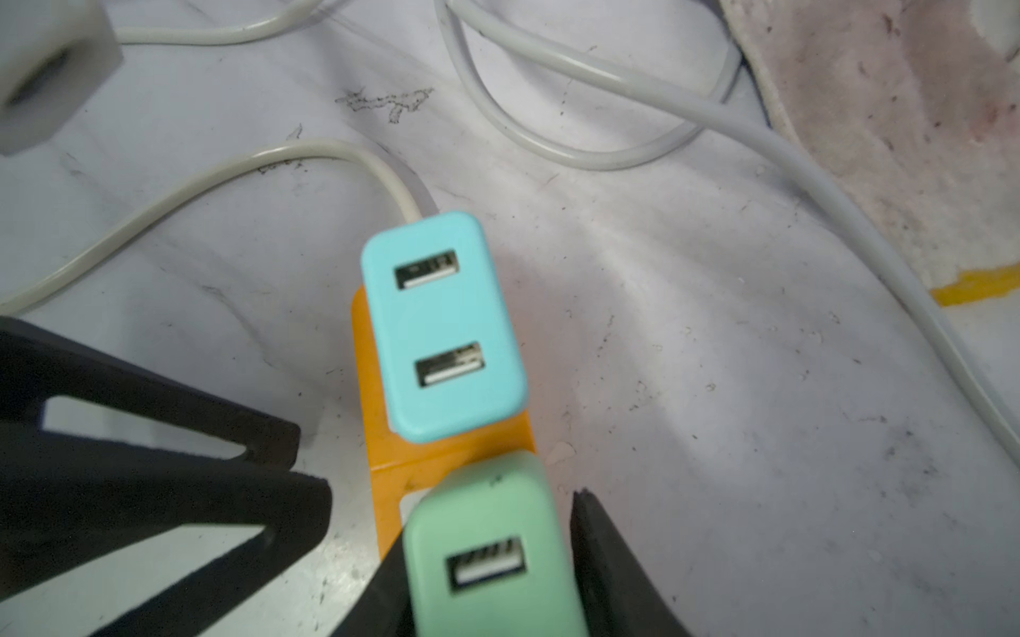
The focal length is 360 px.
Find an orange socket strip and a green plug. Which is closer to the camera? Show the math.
Orange socket strip: at (381, 457), depth: about 10.4 cm
Green plug: at (486, 551), depth: about 5.8 cm
Compare the depths: 5.8 < 10.4
Closer: green plug
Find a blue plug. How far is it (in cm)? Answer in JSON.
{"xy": [441, 326], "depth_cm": 6.7}
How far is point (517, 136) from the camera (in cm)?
16.3
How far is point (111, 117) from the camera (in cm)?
18.2
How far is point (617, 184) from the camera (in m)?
0.159
